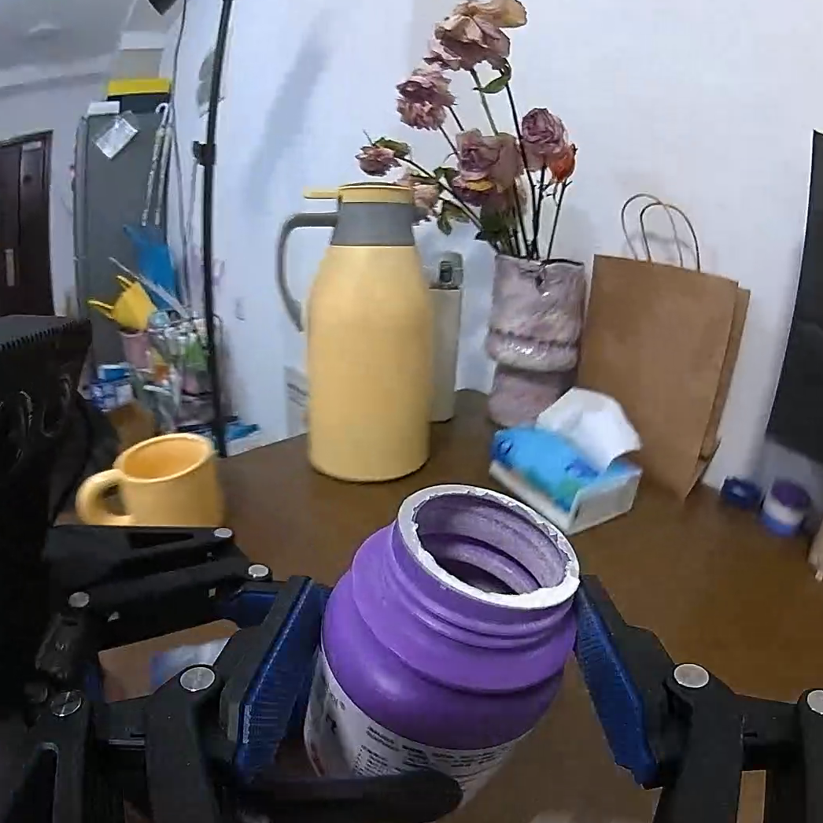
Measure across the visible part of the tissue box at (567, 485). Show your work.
True span ≈ 16.1 cm
Opposite edges: (492, 457), (629, 509)
Apparent span = √((629 − 492)² + (509 − 457)²) = 147 px
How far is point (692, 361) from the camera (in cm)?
50.8
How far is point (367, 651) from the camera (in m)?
0.10
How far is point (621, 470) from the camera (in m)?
0.47
